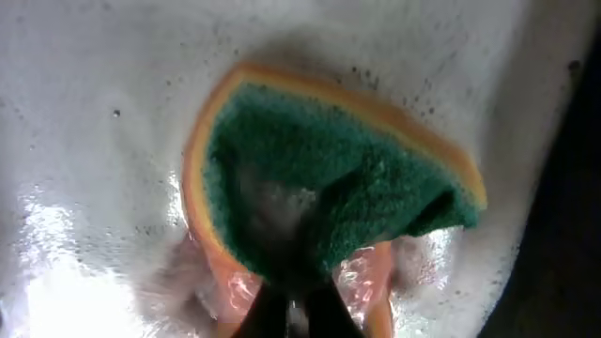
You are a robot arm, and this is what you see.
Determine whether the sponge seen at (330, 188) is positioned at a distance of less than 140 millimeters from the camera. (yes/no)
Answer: yes
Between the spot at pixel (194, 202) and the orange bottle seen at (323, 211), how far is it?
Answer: I don't see the orange bottle anywhere in the frame.
